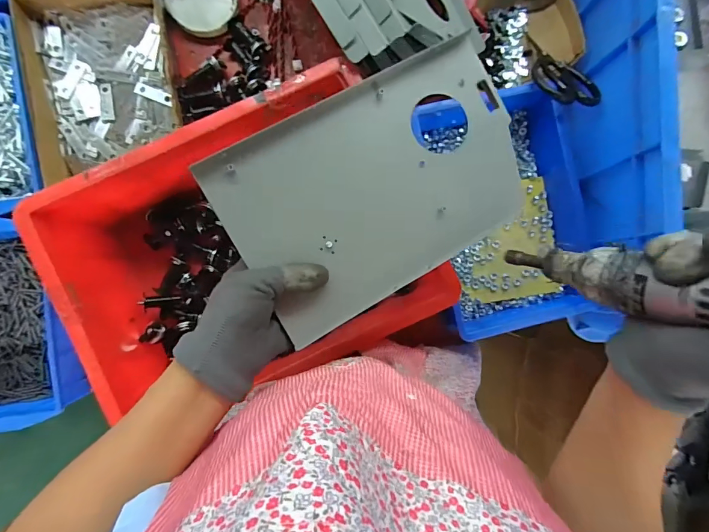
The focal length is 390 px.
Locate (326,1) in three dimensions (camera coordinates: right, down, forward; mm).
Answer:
(-30, -281, 417)

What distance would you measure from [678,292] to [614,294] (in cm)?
3.5

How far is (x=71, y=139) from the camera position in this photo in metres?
0.538

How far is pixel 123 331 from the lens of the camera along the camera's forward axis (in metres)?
0.515

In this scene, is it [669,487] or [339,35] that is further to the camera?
[669,487]

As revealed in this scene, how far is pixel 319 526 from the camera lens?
0.390 ft

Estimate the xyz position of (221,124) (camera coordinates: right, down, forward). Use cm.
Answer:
(-14.5, -15.5, 43.1)

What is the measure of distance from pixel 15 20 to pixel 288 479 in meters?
0.680

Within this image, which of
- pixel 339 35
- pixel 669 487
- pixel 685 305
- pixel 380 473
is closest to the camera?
pixel 380 473

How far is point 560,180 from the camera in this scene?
0.525 metres

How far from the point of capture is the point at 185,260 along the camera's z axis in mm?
554

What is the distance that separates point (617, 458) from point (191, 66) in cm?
67.5

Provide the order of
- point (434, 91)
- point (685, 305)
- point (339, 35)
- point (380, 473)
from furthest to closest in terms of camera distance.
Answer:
point (339, 35)
point (434, 91)
point (685, 305)
point (380, 473)

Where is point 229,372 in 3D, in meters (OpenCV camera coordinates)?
(-0.092, 0.078, 0.288)

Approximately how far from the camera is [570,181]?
0.510m

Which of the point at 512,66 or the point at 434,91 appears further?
the point at 512,66

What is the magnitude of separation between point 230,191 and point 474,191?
210 mm

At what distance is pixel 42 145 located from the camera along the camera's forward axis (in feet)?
1.654

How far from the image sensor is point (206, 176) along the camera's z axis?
310mm

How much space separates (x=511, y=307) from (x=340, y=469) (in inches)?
18.40

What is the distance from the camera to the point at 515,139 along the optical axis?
0.565 meters

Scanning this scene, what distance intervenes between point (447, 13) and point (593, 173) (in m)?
0.283

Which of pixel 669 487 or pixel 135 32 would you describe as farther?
pixel 669 487
